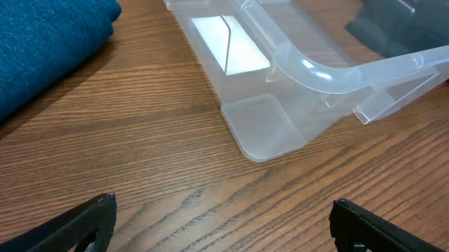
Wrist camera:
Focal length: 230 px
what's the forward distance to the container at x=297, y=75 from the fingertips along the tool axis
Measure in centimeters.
Approximately 7.4 cm
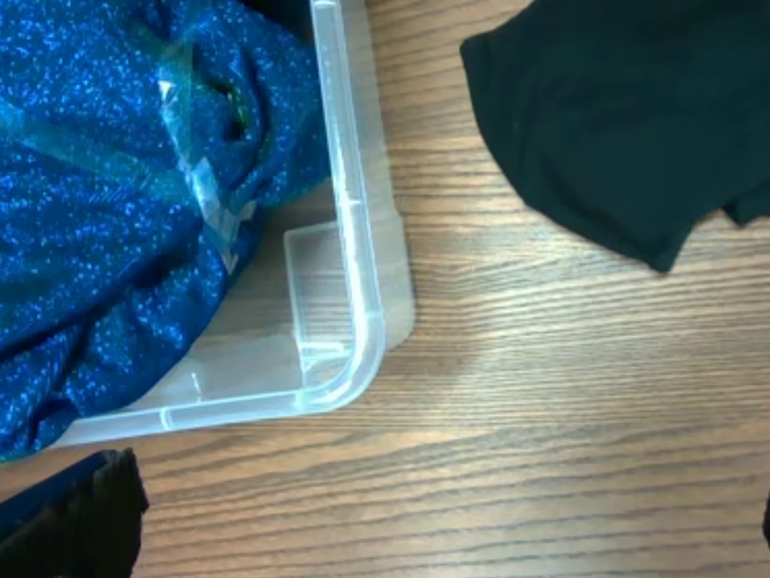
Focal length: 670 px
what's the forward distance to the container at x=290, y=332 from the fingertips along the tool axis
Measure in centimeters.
Approximately 25.9 cm
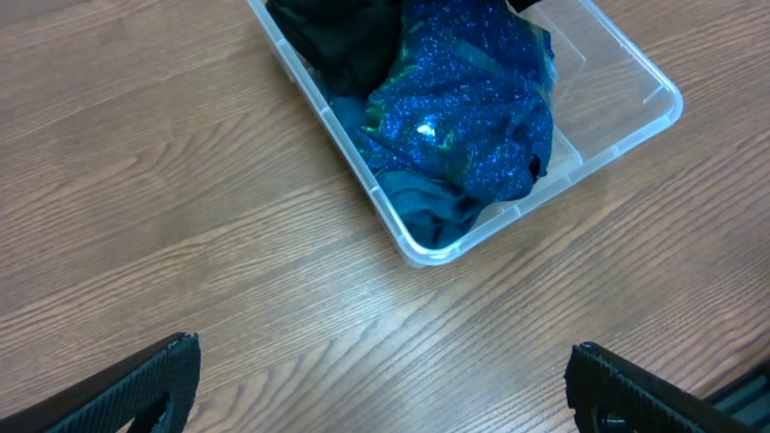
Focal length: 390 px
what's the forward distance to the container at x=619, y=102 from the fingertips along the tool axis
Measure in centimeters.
Approximately 31.3 cm
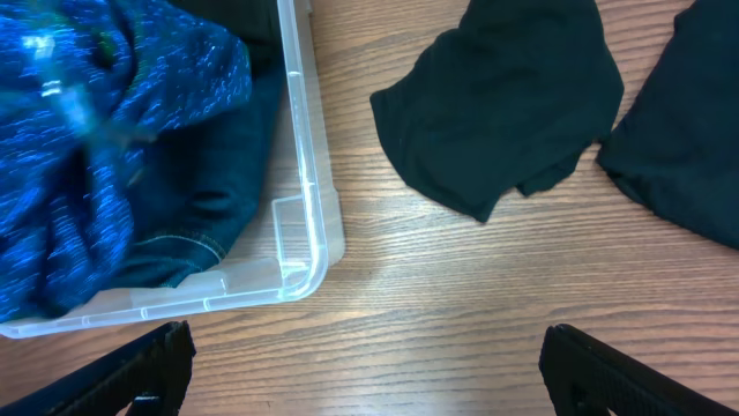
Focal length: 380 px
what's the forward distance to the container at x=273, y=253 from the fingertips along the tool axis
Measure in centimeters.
Approximately 26.2 cm
